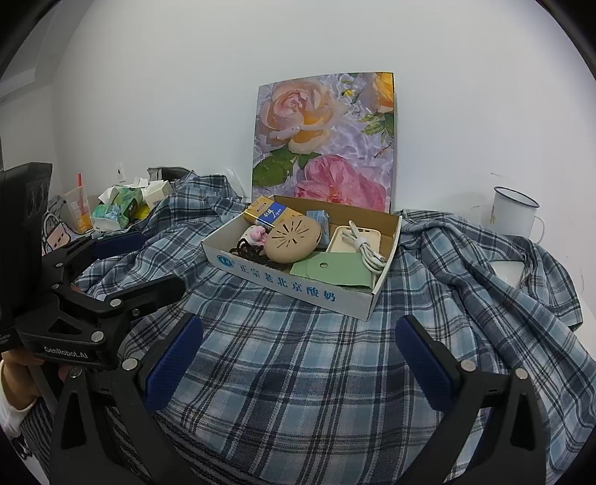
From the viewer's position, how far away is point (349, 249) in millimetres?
322

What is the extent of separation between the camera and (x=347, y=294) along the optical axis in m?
0.209

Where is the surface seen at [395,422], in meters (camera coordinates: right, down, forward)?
(0.072, 0.127, 0.120)

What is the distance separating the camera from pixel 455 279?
0.735 feet

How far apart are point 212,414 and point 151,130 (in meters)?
0.882

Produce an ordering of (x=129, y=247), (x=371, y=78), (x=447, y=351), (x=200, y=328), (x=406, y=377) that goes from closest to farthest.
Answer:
(x=447, y=351) → (x=200, y=328) → (x=406, y=377) → (x=129, y=247) → (x=371, y=78)

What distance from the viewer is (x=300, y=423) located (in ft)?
0.436

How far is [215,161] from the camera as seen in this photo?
0.597m

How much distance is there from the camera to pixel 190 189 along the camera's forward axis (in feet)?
1.555

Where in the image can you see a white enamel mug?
(510, 215)

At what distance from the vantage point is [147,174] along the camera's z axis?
2.418 feet

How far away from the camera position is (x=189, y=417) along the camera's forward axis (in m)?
0.133

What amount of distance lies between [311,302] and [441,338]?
0.145 m

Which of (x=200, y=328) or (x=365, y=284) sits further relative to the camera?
(x=365, y=284)

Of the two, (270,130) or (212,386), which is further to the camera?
(270,130)

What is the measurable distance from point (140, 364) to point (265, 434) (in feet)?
0.387

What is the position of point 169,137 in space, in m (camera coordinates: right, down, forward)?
(-0.427, -0.371, 0.612)

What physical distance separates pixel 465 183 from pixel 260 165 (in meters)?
0.457
